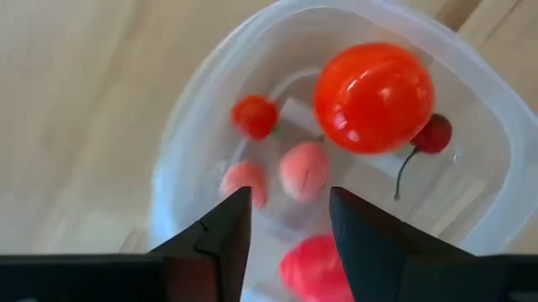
From the image, the width of the large red tomato is estimated at 2.1 inches.
Of the large red tomato and the cherry, the one farther from the camera is the cherry.
Measured point to point, the cherry located at [434, 133] and the large red tomato located at [375, 99] are 2.0 inches apart.
